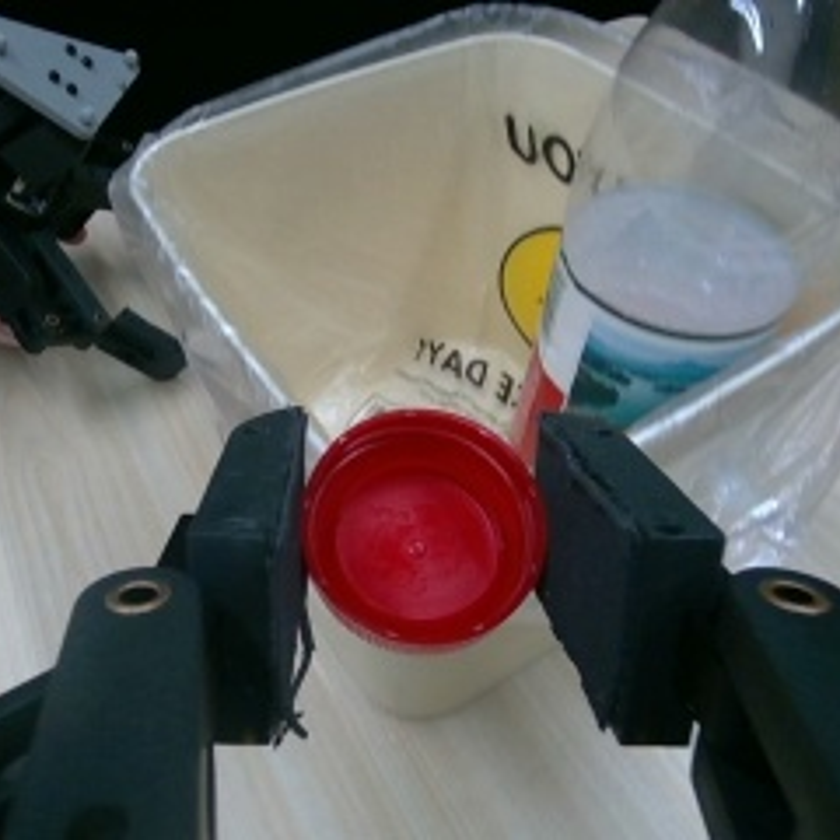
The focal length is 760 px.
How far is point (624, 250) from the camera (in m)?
0.182
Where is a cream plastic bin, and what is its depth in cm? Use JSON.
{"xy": [337, 204], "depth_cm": 27.2}
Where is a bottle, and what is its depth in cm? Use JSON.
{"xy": [729, 131], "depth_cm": 15.7}
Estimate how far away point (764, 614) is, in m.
0.065
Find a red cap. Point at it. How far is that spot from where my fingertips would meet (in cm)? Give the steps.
Where the fingertips would meet: pixel (415, 463), depth ≈ 11.2 cm
Red cap: pixel (425, 530), depth ≈ 9.2 cm
Forward = object depth − fingertip depth = 9.2 − 11.2 = -2.0 cm
Right of the fingertips ≈ 0.0 cm
Down from the fingertips ≈ 0.7 cm
Straight-line distance = √(forward² + right² + down²) = √((-2.0)² + 0.0² + 0.7²) = 2.1 cm
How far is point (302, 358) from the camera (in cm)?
30.9
